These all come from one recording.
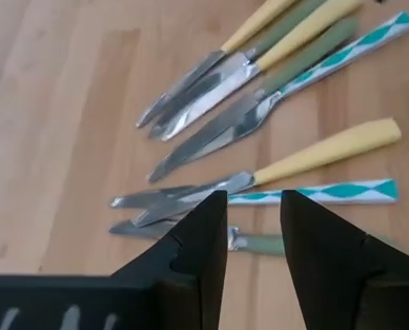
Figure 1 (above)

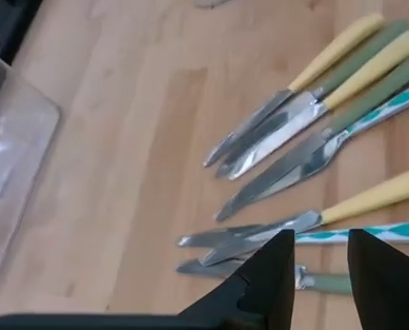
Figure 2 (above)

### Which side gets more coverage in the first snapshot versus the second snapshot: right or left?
Right

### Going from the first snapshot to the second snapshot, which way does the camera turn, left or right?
Left

